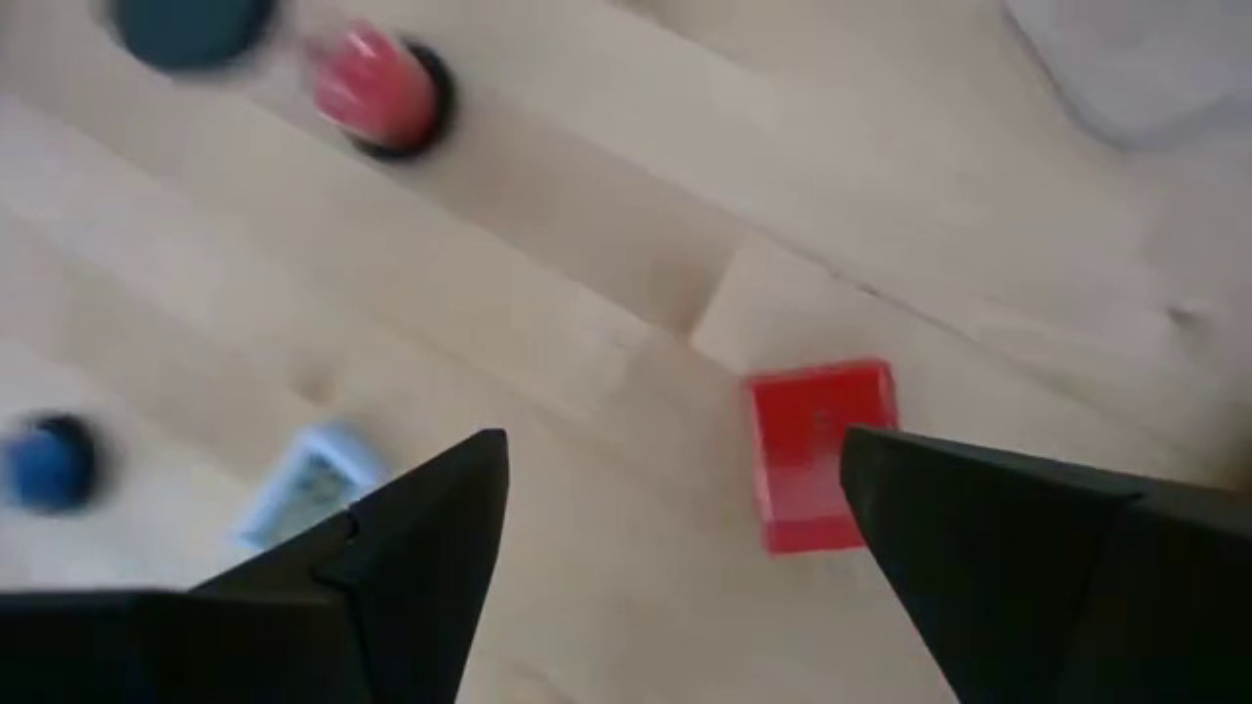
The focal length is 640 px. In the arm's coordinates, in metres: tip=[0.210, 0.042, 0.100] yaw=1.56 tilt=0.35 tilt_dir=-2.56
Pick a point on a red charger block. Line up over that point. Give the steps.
Red charger block: at (810, 401)
Spot straight below the gripper: (721, 382)
Offset right in the image: about 0.029 m
Offset up in the image: about -0.005 m
Image right, in the arm's axes = (cos(yaw), sin(yaw)) = (cos(1.56), sin(1.56)) = (0.011, 1.000)
Image up, in the arm's axes = (-sin(yaw), cos(yaw)) = (-1.000, 0.011)
Move = offset right * image right + offset up * image up = 0.029 * (0.011, 1.000) + (-0.005) * (-1.000, 0.011) = (0.005, 0.029) m
Goal = tip + move = (0.210, 0.042) + (0.005, 0.029) = (0.215, 0.071) m
Distance to move = sqrt(0.005^2 + 0.029^2) = 0.029 m
Already lined up (within 0.02 m)? 0.029 >= 0.02, so no
